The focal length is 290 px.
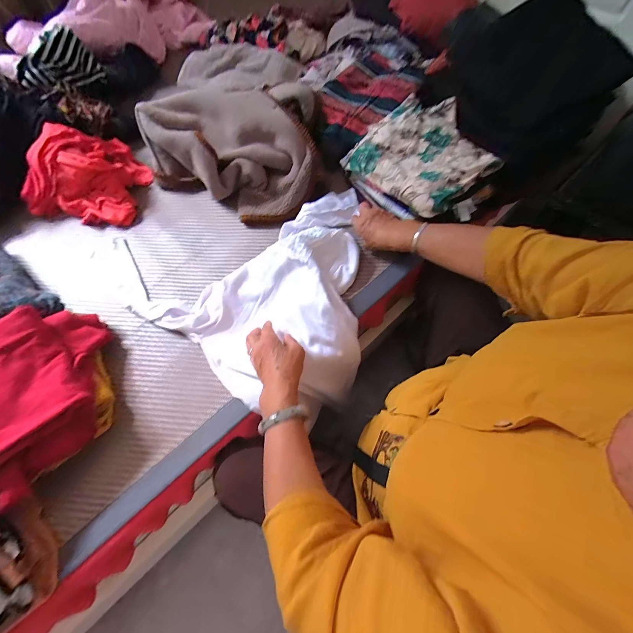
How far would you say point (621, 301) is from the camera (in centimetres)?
24.6

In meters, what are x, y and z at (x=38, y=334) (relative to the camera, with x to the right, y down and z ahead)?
(-0.436, 0.028, 0.453)

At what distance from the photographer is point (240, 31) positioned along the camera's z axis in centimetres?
84.5

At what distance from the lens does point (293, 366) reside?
0.424 m

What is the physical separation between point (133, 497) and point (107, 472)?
0.062m

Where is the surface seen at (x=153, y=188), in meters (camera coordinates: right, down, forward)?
(-0.411, -0.322, 0.729)

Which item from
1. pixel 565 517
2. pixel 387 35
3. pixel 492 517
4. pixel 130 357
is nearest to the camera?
pixel 565 517

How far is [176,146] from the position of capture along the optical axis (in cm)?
59.9

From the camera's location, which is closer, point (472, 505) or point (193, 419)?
point (472, 505)

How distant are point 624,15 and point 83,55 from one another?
126.5cm

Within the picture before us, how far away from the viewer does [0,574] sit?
356 millimetres

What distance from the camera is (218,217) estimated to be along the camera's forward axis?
0.676m

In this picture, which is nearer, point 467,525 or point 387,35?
point 467,525

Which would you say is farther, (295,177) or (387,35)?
(387,35)

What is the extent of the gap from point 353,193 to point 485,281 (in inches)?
14.40

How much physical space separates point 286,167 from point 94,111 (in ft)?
1.733

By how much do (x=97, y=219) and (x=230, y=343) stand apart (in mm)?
469

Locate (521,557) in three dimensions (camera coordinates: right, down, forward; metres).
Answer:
(0.121, 0.142, 0.171)

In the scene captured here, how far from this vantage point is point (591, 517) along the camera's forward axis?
0.164m

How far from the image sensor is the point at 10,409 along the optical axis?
1.345ft

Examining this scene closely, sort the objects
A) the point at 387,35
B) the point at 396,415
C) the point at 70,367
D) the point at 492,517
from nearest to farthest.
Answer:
the point at 492,517 → the point at 396,415 → the point at 70,367 → the point at 387,35

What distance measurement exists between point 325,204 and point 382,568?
60.3cm

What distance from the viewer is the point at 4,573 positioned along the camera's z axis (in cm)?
35.9
